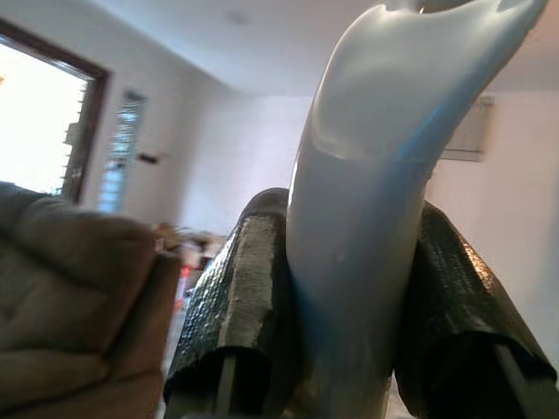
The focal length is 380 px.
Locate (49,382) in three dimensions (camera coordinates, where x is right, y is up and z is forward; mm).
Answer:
(-560, -421, 940)

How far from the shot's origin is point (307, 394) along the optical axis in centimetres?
6.8

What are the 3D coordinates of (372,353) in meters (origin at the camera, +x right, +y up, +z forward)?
(0.016, -0.024, 0.064)

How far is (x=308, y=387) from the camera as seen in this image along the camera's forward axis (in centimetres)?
6.8

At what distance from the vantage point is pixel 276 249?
0.063 metres

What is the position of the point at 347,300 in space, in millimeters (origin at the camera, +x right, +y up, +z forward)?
(11, -14, 60)

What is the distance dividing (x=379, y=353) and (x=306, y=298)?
1.7 centimetres

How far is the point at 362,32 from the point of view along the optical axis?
2.50 inches

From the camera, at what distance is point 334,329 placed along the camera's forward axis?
6.2 cm

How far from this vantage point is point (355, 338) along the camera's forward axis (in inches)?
2.47

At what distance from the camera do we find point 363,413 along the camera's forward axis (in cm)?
7.0

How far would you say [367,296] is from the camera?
6.0cm

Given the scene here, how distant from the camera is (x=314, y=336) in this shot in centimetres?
6.4
